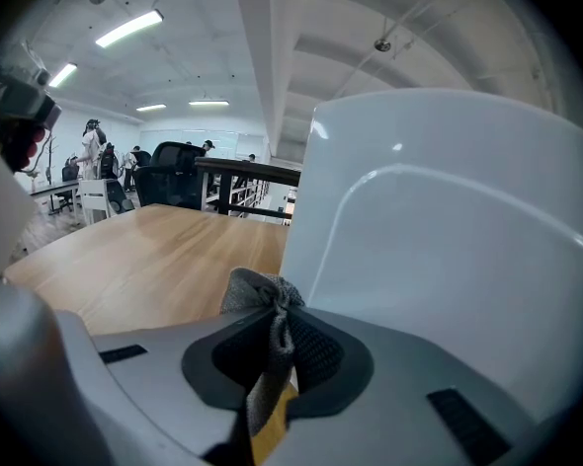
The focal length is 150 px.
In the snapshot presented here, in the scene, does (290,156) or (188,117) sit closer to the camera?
(188,117)

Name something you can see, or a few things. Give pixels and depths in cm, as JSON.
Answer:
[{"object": "cloth", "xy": [259, 295], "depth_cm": 10.2}]

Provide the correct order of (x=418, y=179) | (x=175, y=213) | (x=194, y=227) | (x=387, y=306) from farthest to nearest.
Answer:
(x=175, y=213) → (x=194, y=227) → (x=387, y=306) → (x=418, y=179)

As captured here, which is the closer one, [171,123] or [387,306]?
[387,306]

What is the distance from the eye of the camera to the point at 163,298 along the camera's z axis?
0.186m

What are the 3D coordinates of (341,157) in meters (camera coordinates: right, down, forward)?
(0.027, -0.041, 0.074)

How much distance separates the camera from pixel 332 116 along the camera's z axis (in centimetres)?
7.6

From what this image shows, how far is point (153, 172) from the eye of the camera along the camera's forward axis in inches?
23.57

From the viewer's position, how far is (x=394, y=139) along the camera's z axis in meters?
0.053

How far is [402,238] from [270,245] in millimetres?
434

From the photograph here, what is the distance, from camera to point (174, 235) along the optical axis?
1.254 ft

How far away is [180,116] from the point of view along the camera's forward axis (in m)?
3.559

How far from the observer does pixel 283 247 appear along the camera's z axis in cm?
48.0

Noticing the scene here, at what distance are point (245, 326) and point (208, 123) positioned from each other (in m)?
6.032

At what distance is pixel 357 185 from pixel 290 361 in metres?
0.120

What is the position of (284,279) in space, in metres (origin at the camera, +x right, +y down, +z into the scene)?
(-0.006, 0.038, 0.118)

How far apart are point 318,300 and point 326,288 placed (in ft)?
0.043

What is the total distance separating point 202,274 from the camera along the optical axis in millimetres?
269
